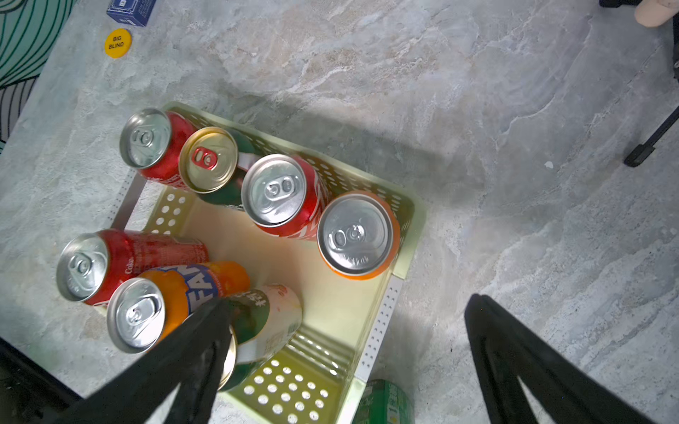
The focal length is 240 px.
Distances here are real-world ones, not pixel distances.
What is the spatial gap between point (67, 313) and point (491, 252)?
54.9cm

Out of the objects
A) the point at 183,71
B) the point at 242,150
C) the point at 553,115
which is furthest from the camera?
the point at 183,71

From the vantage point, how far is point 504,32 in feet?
1.05

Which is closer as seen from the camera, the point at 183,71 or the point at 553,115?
the point at 553,115

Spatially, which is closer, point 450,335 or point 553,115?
point 450,335

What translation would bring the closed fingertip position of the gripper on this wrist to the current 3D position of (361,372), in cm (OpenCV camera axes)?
(0.9, 6.9, 9.5)

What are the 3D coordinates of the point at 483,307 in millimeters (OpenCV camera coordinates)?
(44, 29, 76)

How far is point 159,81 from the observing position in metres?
0.40

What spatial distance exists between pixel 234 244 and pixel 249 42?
0.31 metres

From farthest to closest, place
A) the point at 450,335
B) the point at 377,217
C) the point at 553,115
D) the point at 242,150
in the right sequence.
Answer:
1. the point at 553,115
2. the point at 450,335
3. the point at 242,150
4. the point at 377,217

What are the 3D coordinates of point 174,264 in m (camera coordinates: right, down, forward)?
(-0.180, 0.055, 0.253)

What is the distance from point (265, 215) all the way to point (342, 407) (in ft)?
0.51

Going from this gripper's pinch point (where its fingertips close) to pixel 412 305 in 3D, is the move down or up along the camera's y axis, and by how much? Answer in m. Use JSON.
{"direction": "down", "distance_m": 0.047}

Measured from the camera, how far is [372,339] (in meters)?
0.19

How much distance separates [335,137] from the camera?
0.33m

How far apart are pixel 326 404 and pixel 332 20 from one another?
47.3 cm

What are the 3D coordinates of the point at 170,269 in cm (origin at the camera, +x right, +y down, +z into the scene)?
(-14.9, 4.8, 20.4)

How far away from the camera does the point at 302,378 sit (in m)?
0.25

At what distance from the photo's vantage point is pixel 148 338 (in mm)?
176

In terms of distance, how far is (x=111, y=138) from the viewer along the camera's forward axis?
1.255ft

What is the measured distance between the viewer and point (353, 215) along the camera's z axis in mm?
175

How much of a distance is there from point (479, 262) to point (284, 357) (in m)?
0.23

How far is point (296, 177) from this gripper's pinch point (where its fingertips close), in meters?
0.12

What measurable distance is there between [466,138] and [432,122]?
45 millimetres

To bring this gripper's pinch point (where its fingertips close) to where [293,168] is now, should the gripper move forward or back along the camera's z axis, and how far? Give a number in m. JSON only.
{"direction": "forward", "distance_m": 0.091}

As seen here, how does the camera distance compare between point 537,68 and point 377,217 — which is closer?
point 377,217

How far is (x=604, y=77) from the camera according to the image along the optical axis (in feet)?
0.94
